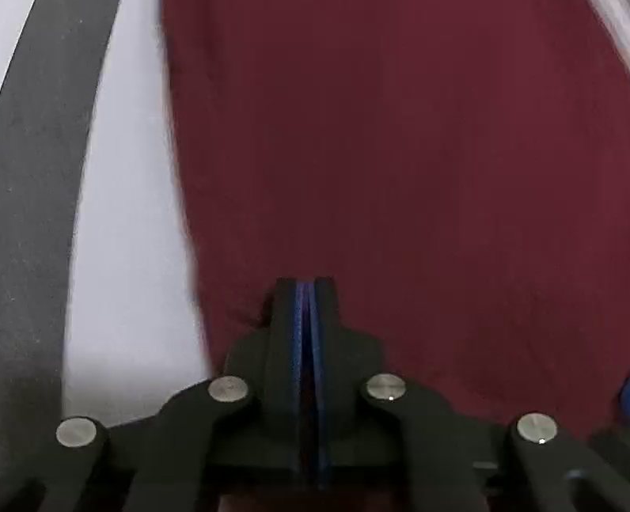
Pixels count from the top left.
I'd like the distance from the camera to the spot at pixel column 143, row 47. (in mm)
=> Estimated at 176 millimetres.
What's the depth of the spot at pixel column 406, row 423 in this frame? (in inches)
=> Roughly 2.9 inches.
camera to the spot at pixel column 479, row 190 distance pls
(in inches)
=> 7.1 inches or so.
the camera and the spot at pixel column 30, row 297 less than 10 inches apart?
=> yes
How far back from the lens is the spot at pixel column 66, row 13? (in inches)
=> Estimated at 6.8 inches.
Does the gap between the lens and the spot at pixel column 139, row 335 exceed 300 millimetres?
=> no
